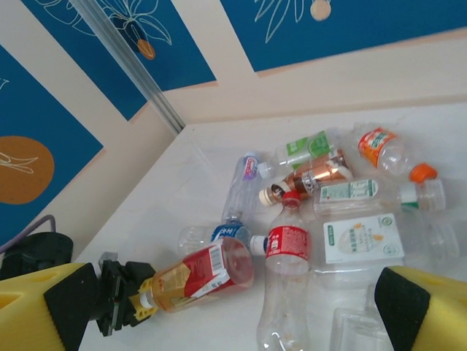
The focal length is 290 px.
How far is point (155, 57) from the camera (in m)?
0.799
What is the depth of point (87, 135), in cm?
78.5
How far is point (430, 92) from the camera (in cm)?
50.0
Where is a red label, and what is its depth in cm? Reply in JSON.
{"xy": [286, 249], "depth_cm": 38.0}
